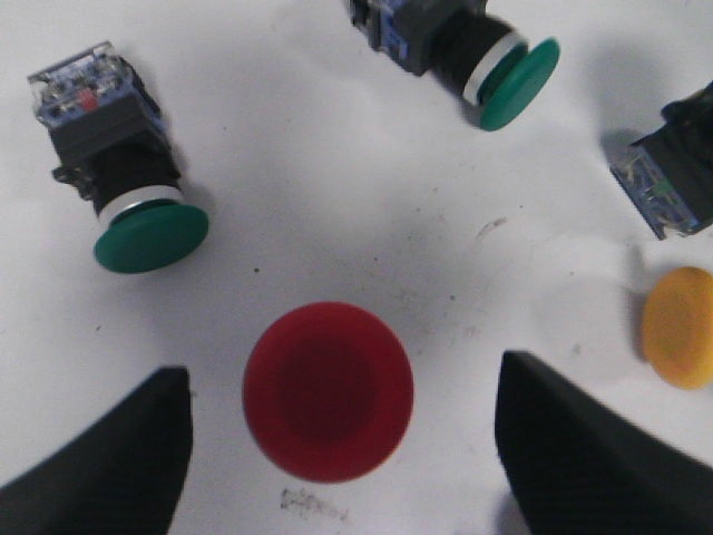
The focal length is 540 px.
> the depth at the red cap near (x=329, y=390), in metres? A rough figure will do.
Approx. 0.13 m.
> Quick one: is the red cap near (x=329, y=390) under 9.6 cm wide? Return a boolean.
True
